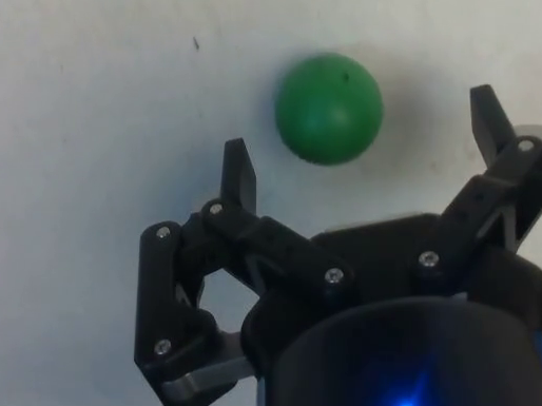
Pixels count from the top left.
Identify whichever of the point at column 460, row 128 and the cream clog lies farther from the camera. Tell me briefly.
This photo doesn't show any cream clog.
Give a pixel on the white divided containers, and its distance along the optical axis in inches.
I can't find the white divided containers in this picture.
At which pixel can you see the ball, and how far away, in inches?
column 329, row 108, 9 inches
